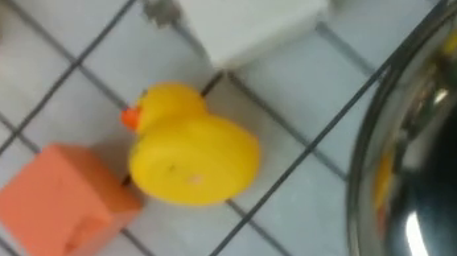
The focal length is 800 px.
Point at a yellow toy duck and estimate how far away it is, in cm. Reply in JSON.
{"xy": [192, 157], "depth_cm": 29.6}
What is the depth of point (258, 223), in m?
0.33
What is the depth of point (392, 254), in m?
0.29
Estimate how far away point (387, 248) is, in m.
0.30
